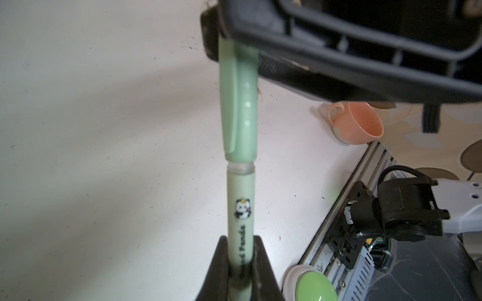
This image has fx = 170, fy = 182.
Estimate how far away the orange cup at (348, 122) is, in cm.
44.0
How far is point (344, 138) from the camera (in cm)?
46.0
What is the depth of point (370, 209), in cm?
32.2
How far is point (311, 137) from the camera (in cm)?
44.5
